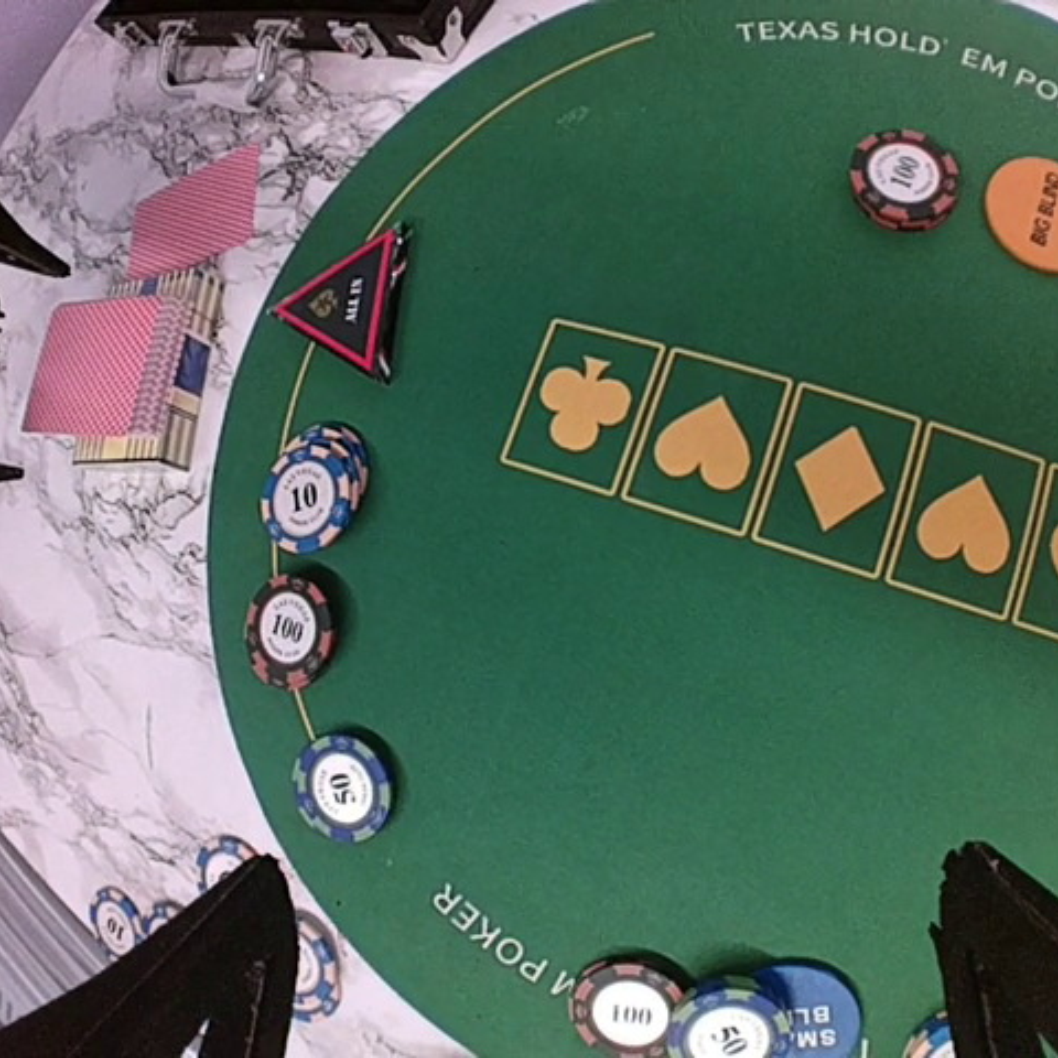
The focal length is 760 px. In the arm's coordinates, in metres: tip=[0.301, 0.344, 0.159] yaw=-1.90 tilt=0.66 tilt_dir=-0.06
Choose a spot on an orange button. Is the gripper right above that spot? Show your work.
Orange button: at (1045, 214)
Where the gripper would land: (711, 764)
Offset right in the picture ≈ 0.134 m
Offset up in the picture ≈ 0.185 m
Picture right, in the arm's axes = (cos(yaw), sin(yaw)) = (cos(-1.90), sin(-1.90)) = (-0.323, -0.946)
Picture up, in the arm's axes = (-sin(yaw), cos(yaw)) = (0.946, -0.323)
Move = offset right × picture right + offset up × picture up = 0.134 × (-0.323, -0.946) + 0.185 × (0.946, -0.323) = (0.132, -0.187) m
Target = tip + move = (0.301, 0.344) + (0.132, -0.187) = (0.433, 0.157) m
Distance to move = √(0.132² + (-0.187)²) = 0.229 m
Lined up (within 0.02 m)? 0.229 ≥ 0.02, so no
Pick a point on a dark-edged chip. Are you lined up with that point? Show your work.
Dark-edged chip: at (904, 177)
Where the gripper would land: (711, 764)
Offset right in the picture ≈ 0.079 m
Offset up in the picture ≈ 0.197 m
Picture right, in the arm's axes = (cos(yaw), sin(yaw)) = (cos(-1.90), sin(-1.90)) = (-0.323, -0.946)
Picture up, in the arm's axes = (-sin(yaw), cos(yaw)) = (0.946, -0.323)
Move = offset right × picture right + offset up × picture up = 0.079 × (-0.323, -0.946) + 0.197 × (0.946, -0.323) = (0.161, -0.138) m
Target = tip + move = (0.301, 0.344) + (0.161, -0.138) = (0.462, 0.206) m
Distance to move = √(0.161² + (-0.138)²) = 0.212 m
Lined up (within 0.02 m)? 0.212 ≥ 0.02, so no
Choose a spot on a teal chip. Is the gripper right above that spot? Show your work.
Teal chip: at (342, 783)
Where the gripper would land: (711, 764)
Offset right in the picture ≈ -0.130 m
Offset up in the picture ≈ -0.012 m
Picture right, in the arm's axes = (cos(yaw), sin(yaw)) = (cos(-1.90), sin(-1.90)) = (-0.323, -0.946)
Picture up, in the arm's axes = (-sin(yaw), cos(yaw)) = (0.946, -0.323)
Move = offset right × picture right + offset up × picture up = -0.130 × (-0.323, -0.946) + (-0.012) × (0.946, -0.323) = (0.031, 0.127) m
Target = tip + move = (0.301, 0.344) + (0.031, 0.127) = (0.332, 0.471) m
Distance to move = √(0.031² + 0.127²) = 0.131 m
Lined up (within 0.02 m)? 0.131 ≥ 0.02, so no
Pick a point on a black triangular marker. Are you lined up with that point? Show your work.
Black triangular marker: at (349, 303)
Where the gripper would land: (711, 764)
Offset right in the picture ≈ -0.133 m
Offset up in the picture ≈ 0.169 m
Picture right, in the arm's axes = (cos(yaw), sin(yaw)) = (cos(-1.90), sin(-1.90)) = (-0.323, -0.946)
Picture up, in the arm's axes = (-sin(yaw), cos(yaw)) = (0.946, -0.323)
Move = offset right × picture right + offset up × picture up = -0.133 × (-0.323, -0.946) + 0.169 × (0.946, -0.323) = (0.203, 0.071) m
Target = tip + move = (0.301, 0.344) + (0.203, 0.071) = (0.504, 0.415) m
Distance to move = √(0.203² + 0.071²) = 0.215 m
Lined up (within 0.02 m)? 0.215 ≥ 0.02, so no
